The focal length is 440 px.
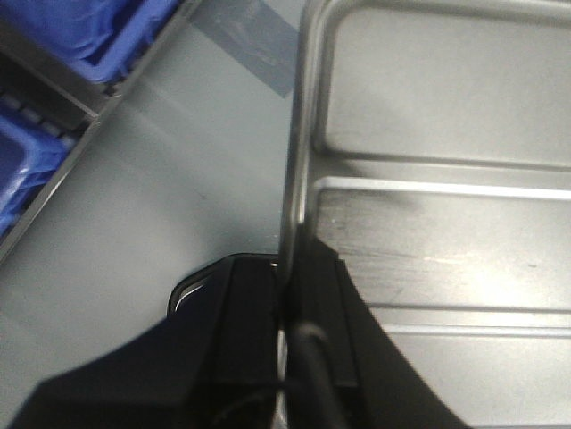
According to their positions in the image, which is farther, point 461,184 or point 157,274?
point 157,274

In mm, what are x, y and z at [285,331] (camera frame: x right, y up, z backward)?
(2, -30, -99)

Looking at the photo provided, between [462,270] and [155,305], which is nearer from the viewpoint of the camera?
[462,270]

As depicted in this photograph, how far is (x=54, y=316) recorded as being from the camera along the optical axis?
985mm

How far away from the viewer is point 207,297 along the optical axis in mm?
89

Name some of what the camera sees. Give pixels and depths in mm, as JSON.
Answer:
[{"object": "shallow shiny silver metal tray", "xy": [446, 179], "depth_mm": 137}, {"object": "grey floor", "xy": [161, 197], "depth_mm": 948}]

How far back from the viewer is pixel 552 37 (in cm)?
12.9

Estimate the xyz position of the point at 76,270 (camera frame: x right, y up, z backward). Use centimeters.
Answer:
(-42.4, -16.4, -95.5)

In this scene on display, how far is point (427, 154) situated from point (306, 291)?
67 mm

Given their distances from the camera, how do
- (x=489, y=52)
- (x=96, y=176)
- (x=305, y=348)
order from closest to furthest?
(x=305, y=348)
(x=489, y=52)
(x=96, y=176)

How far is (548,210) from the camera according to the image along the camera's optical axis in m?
0.14

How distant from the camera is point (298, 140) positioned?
0.404 ft

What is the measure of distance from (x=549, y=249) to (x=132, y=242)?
35.90 inches

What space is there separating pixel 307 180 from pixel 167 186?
0.86 meters

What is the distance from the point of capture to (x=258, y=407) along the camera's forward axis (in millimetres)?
71

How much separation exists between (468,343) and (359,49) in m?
0.10

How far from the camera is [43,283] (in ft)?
3.12

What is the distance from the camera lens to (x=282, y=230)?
0.12 m
